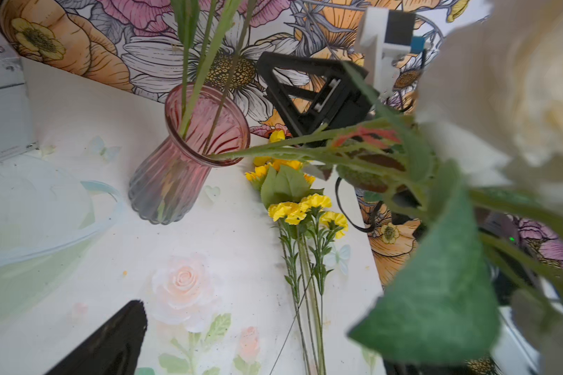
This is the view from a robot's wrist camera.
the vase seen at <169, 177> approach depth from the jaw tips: 20.2 cm
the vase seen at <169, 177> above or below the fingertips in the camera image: Above
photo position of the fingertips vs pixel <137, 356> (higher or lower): Higher
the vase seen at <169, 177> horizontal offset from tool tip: Left: 11.5 cm
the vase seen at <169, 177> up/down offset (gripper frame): Down: 4.2 cm
